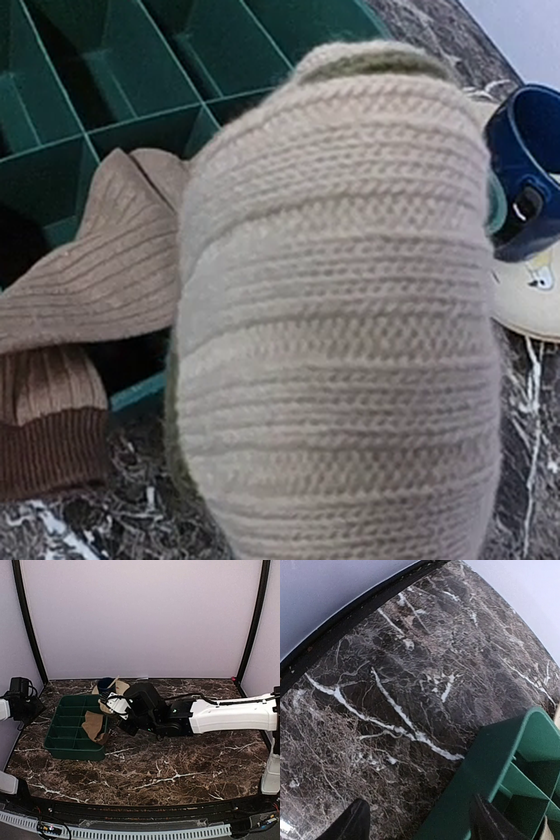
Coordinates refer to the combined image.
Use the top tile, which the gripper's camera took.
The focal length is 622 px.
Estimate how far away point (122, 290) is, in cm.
21.9
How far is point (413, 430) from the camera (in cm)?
6.3
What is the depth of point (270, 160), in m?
0.06
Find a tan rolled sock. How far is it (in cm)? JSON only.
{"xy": [338, 398], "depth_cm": 6.1}
